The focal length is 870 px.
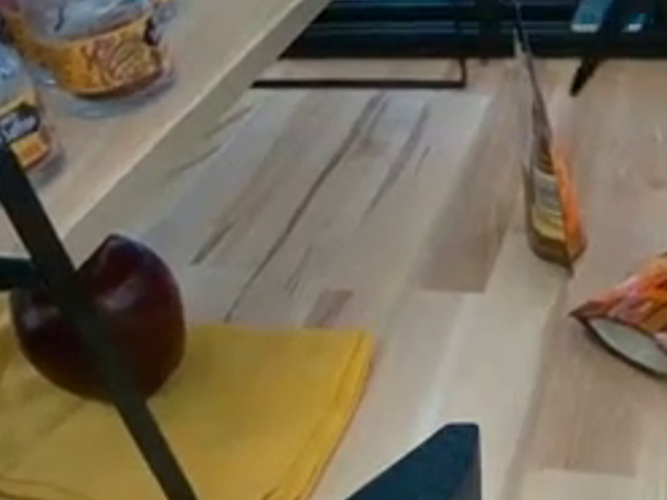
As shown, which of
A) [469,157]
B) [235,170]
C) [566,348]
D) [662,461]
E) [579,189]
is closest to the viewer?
[662,461]

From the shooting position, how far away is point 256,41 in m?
0.37

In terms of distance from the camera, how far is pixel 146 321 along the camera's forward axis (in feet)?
1.31

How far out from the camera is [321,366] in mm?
412

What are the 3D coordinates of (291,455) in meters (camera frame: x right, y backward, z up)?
(-0.016, -0.372, -0.087)

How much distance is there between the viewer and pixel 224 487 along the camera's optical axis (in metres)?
0.36

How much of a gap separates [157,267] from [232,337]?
59 millimetres

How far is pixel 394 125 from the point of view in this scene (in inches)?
24.13

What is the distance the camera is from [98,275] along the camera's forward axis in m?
0.39

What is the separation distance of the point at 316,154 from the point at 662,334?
11.79 inches

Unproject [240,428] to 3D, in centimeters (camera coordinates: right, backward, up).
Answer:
(-3.9, -39.2, -7.9)

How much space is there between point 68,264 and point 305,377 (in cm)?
16.1

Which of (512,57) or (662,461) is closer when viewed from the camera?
(662,461)

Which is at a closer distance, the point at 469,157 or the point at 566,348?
the point at 566,348

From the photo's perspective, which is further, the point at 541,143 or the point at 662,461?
the point at 541,143

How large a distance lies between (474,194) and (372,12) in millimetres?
285

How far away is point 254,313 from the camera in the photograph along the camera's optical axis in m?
0.47

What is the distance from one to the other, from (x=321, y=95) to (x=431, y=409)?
347 millimetres

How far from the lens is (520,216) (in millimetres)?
493

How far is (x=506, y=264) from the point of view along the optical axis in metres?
0.46

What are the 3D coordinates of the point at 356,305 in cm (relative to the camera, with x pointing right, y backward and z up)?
(1.3, -45.9, -2.9)

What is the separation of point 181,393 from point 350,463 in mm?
94

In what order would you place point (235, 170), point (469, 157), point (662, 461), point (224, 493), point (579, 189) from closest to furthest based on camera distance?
point (662, 461), point (224, 493), point (579, 189), point (469, 157), point (235, 170)
